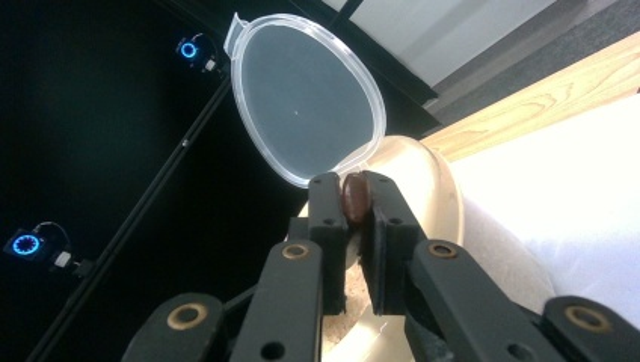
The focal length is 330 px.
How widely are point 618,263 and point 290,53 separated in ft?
0.838

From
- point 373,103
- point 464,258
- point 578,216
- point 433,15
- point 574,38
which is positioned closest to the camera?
point 464,258

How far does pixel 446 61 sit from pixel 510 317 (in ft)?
6.583

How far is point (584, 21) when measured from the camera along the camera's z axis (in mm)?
1354

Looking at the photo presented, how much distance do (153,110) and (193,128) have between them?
0.155 meters

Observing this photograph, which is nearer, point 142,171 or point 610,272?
point 610,272

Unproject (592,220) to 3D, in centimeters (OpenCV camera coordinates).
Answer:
(19.9, 3.0, 23.8)

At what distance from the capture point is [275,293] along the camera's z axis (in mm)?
61

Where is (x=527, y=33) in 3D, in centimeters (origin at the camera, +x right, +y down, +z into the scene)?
(100.7, -71.0, 157.4)

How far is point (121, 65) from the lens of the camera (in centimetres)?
119.9

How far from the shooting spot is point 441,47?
1.753m

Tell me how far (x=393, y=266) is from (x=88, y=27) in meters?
1.493

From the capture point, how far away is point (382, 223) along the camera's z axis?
0.083 m

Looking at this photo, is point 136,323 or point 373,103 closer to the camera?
point 373,103

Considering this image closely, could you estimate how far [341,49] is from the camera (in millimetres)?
189

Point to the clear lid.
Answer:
(305, 97)

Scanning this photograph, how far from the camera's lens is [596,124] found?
0.277 m

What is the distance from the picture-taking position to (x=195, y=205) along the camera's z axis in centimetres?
120.3
